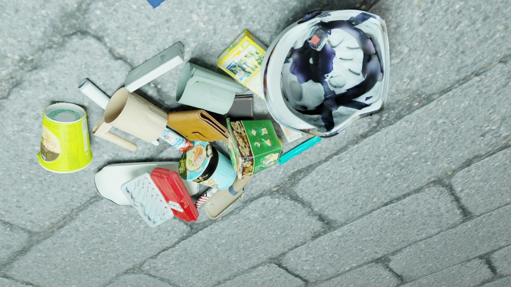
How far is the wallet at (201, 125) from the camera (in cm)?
82.0
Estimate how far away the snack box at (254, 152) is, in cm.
84.7
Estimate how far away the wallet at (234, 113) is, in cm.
84.5
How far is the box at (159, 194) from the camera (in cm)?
95.3
